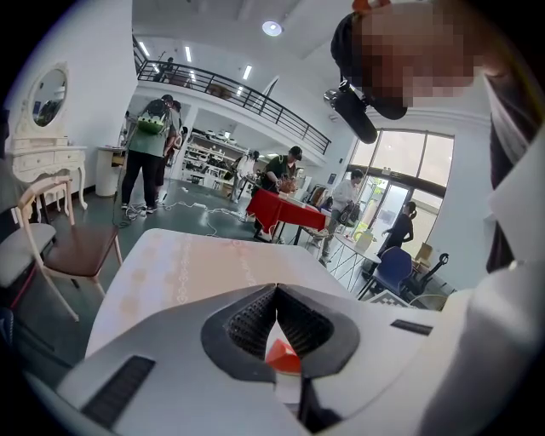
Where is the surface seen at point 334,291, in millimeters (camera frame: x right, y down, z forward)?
(191, 224, 351)

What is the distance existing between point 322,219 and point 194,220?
1619mm

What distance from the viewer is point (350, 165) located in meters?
3.554

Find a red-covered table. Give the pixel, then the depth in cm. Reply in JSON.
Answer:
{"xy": [289, 213], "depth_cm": 123.1}

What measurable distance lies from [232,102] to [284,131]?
1.619 m

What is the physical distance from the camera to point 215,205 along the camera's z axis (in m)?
2.343

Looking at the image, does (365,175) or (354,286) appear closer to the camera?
(354,286)

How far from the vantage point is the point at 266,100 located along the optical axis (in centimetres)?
284.6

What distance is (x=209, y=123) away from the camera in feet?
10.206

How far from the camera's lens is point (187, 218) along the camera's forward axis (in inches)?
60.34

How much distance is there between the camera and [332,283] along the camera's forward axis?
39.3 cm

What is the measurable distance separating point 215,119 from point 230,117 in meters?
0.562

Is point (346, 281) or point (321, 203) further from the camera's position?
point (321, 203)

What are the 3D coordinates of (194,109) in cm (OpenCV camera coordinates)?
(-186.0, -263.4, 224.1)

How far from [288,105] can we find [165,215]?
4270 millimetres

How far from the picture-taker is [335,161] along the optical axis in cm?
379.5

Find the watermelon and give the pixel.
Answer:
(283,357)

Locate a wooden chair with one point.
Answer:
[68,248]

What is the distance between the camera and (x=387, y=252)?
1.180 meters

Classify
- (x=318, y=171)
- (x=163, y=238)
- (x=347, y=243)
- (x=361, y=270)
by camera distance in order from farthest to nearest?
(x=318, y=171), (x=361, y=270), (x=347, y=243), (x=163, y=238)
